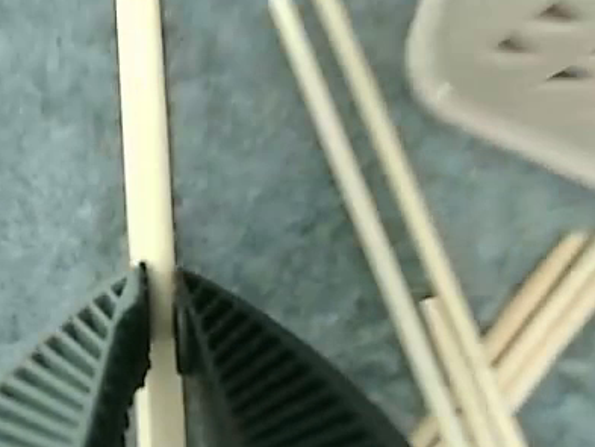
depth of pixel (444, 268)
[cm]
19.1

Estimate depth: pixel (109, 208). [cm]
17.0

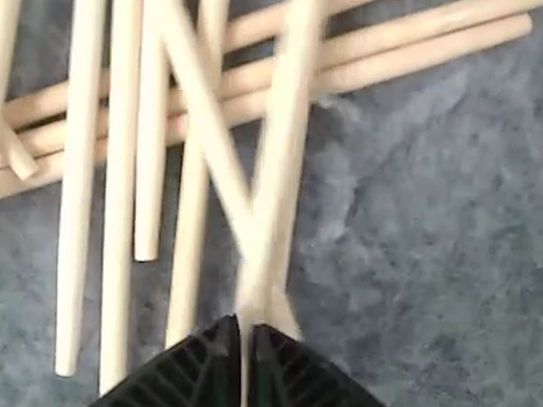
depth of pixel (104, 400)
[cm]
10.0

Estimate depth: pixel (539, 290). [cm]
14.1

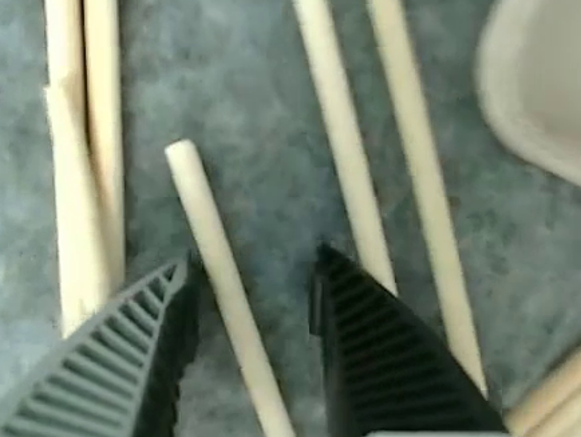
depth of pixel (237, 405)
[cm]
13.0

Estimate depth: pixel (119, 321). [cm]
10.1

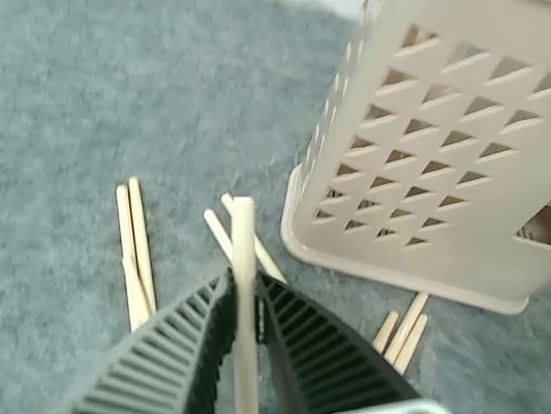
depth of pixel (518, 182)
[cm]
17.7

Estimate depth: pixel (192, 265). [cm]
23.3

